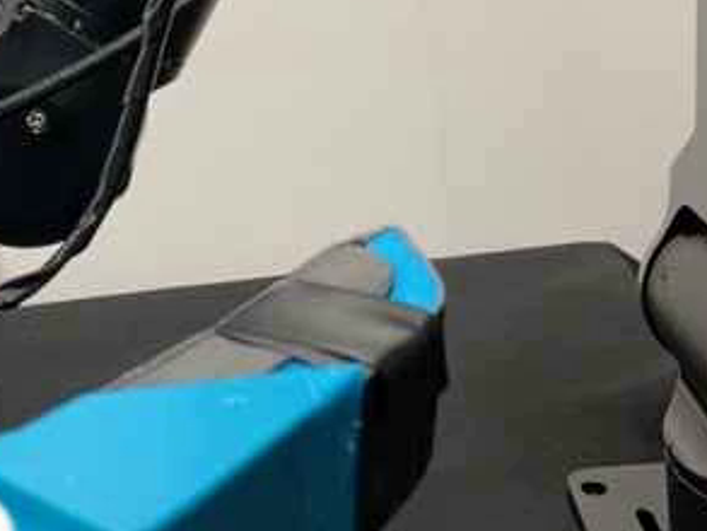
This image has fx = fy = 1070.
Input: Quick one: depth of the spot at x=507, y=375?
Output: 597 millimeters.
Input: Quick one: depth of the spot at x=553, y=474?
Output: 512 millimeters.
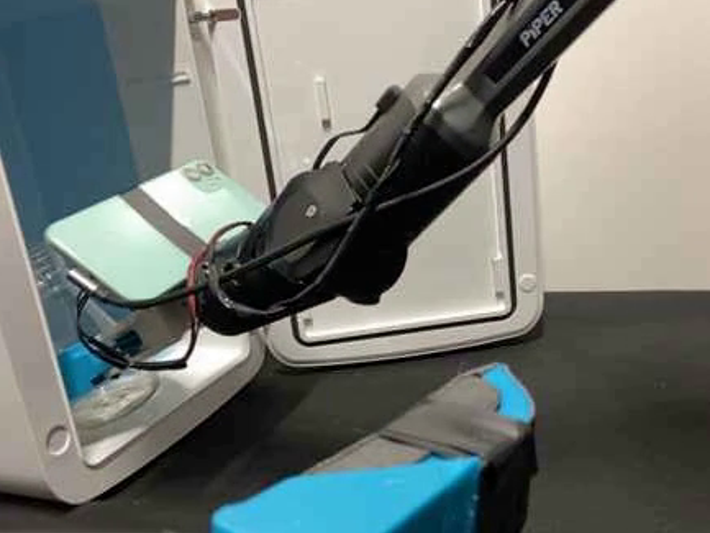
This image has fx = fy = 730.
Input: Quick one: depth of the spot at x=286, y=12?
Output: 613 millimeters.
Input: Quick one: depth of the spot at x=517, y=217?
Output: 662 millimeters.
